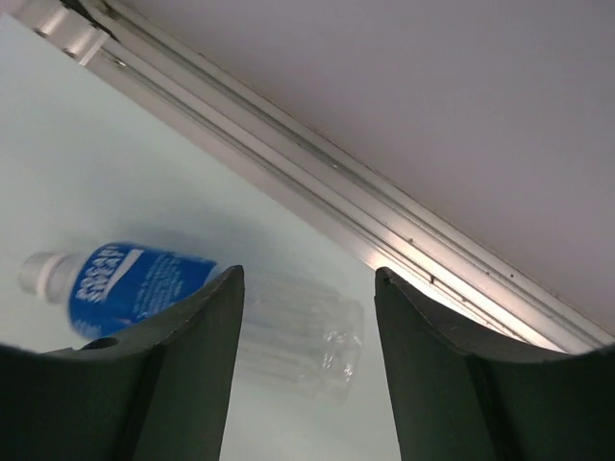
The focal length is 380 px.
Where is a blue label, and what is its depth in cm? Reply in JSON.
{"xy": [127, 282], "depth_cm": 19.6}
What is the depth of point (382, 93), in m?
0.211
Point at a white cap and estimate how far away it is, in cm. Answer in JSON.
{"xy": [36, 269], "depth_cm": 23.4}
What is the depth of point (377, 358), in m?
0.254
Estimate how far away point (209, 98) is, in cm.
29.5
